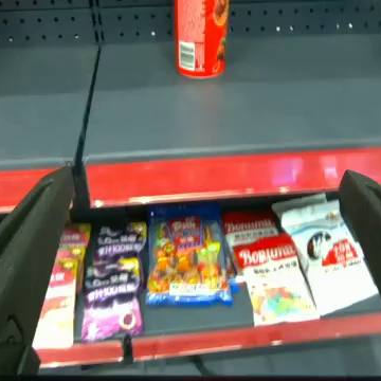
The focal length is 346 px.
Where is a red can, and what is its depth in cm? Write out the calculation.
Pixel: (199, 38)
Endpoints: (175, 38), (226, 38)
Size in pixels = 226 − 175 = 51 px
Physical size ≈ 6.4 cm
Distance = focal length × physical size ÷ size in pixels = 346 × 6.4 ÷ 51 = 43.4 cm
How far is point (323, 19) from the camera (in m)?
0.55
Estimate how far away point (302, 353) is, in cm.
99.3
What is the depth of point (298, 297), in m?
0.67
